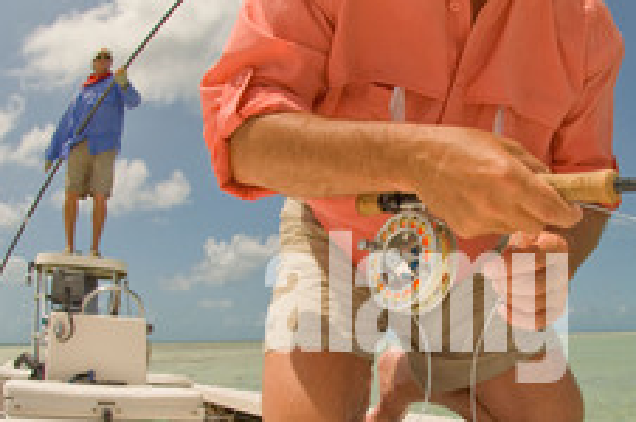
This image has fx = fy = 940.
Q: Looking at the fly reel, how wide is it, in m? Leave out the unit.
A: 0.13
